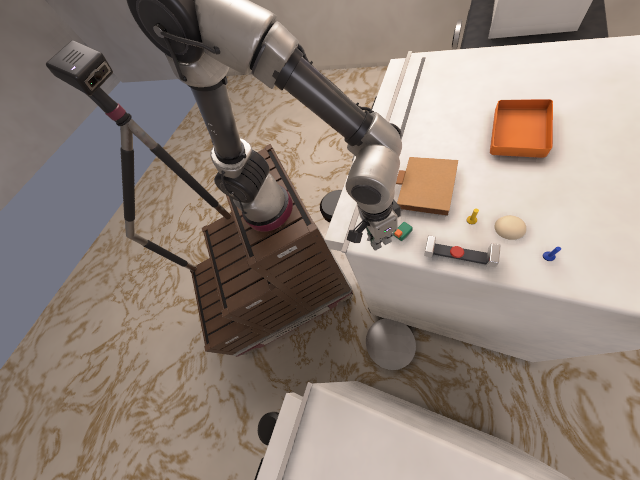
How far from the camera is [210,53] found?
1.271ft

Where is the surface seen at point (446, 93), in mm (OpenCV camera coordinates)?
(459, -532, 950)

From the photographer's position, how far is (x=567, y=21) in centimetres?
119.8

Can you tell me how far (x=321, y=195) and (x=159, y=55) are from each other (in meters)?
3.185

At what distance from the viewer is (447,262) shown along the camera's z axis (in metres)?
0.677

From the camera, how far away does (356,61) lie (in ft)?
8.505

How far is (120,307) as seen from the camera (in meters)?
2.036

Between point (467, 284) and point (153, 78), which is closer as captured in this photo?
point (467, 284)

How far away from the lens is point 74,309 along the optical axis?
215.5 centimetres

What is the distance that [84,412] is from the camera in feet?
5.622

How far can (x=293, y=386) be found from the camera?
4.772 feet

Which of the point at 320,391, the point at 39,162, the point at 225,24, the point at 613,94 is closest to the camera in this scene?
the point at 225,24

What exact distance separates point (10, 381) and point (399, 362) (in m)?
2.871

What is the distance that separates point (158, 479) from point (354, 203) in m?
1.822

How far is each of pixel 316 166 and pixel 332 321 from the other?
1259mm

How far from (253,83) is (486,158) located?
9.926 feet

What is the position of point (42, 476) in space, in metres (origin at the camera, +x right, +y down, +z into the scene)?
(-1.691, 1.441, 1.594)

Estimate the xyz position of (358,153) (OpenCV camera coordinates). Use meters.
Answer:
(0.069, -0.154, 0.467)

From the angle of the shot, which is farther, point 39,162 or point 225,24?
point 39,162

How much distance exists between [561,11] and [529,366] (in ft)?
5.331

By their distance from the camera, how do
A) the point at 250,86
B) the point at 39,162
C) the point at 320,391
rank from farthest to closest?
the point at 39,162 > the point at 250,86 > the point at 320,391

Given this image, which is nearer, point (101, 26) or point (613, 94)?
point (613, 94)

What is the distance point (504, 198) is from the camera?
0.715m
